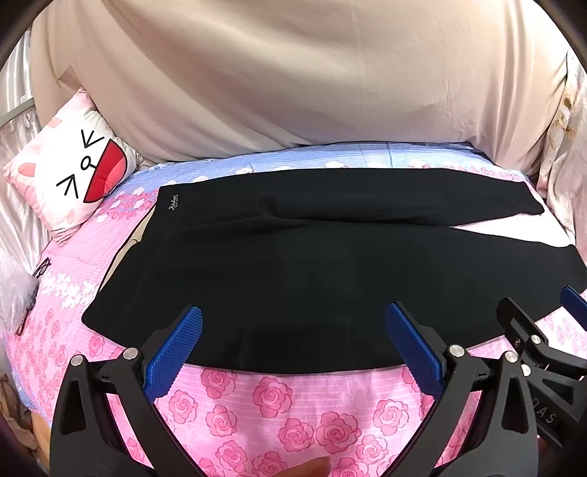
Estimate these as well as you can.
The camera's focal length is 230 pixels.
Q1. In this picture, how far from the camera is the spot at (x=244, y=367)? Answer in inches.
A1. 7.1 inches or so.

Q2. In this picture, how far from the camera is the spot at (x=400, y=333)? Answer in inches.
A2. 3.7 inches or so.

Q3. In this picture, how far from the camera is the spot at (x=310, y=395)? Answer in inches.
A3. 6.4 inches or so.

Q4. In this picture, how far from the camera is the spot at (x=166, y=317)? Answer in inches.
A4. 8.5 inches or so.

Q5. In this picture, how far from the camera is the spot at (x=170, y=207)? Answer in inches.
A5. 14.8 inches or so.

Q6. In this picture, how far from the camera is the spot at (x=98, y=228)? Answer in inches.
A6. 15.2 inches or so.

